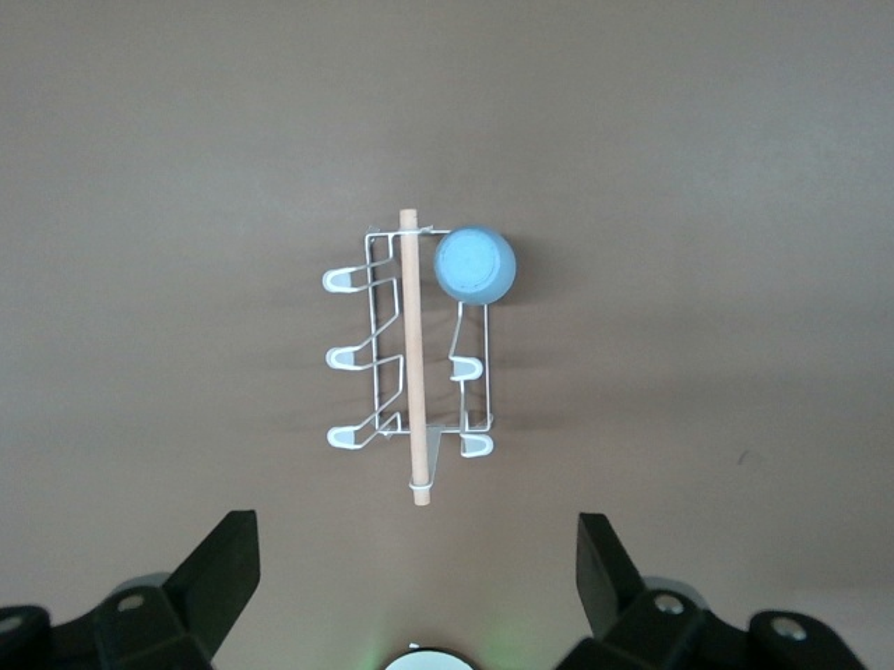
Question: To grasp the cup at x=474, y=264, what opening width is needed?
a) 0.073 metres b) 0.103 metres
Answer: a) 0.073 metres

